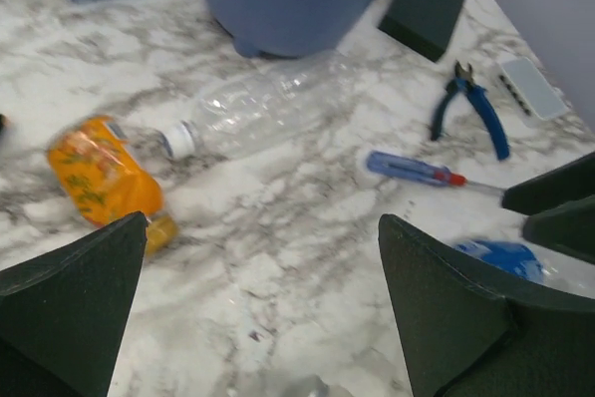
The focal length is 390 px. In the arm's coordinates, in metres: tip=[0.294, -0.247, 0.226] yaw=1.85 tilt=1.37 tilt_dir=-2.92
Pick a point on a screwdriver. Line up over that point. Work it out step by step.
Screwdriver: pixel (386, 164)
Going straight down, the gripper lands at: (195, 308)
Offset right in the picture ≈ 0.190 m
Offset up in the picture ≈ 0.160 m
Picture right, in the arm's axes = (cos(yaw), sin(yaw)) = (cos(1.85), sin(1.85)) = (-0.276, 0.961)
Picture up, in the arm's axes = (-sin(yaw), cos(yaw)) = (-0.961, -0.276)
Move = offset right × picture right + offset up × picture up = 0.190 × (-0.276, 0.961) + 0.160 × (-0.961, -0.276) = (-0.206, 0.138) m
Goal = tip + move = (0.294, -0.247) + (-0.206, 0.138) = (0.088, -0.109) m
Distance to move = √((-0.206)² + 0.138²) = 0.248 m
Lined up before the move (within 0.02 m)? 0.248 ≥ 0.02, so no
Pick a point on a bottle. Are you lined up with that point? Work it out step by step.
Bottle: pixel (252, 114)
Going straight down, the gripper lands at: (195, 308)
Offset right in the picture ≈ 0.039 m
Offset up in the picture ≈ 0.201 m
Picture right, in the arm's axes = (cos(yaw), sin(yaw)) = (cos(1.85), sin(1.85)) = (-0.276, 0.961)
Picture up, in the arm's axes = (-sin(yaw), cos(yaw)) = (-0.961, -0.276)
Move = offset right × picture right + offset up × picture up = 0.039 × (-0.276, 0.961) + 0.201 × (-0.961, -0.276) = (-0.204, -0.018) m
Goal = tip + move = (0.294, -0.247) + (-0.204, -0.018) = (0.090, -0.265) m
Distance to move = √((-0.204)² + (-0.018)²) = 0.205 m
Lined up (within 0.02 m)? 0.205 ≥ 0.02, so no
